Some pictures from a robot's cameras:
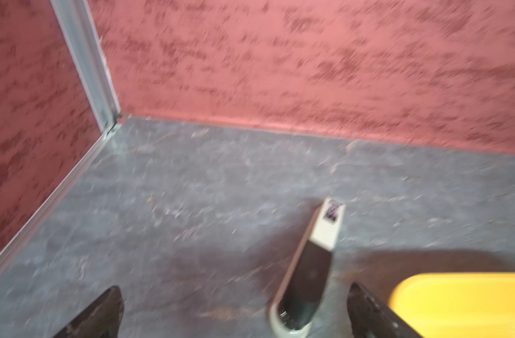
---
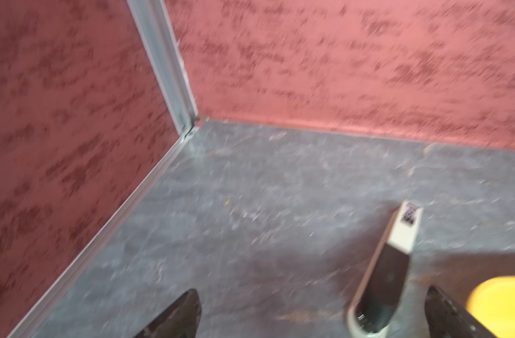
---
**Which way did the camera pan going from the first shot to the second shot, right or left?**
left

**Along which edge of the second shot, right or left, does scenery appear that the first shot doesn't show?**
left

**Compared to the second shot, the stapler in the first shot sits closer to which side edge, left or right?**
left

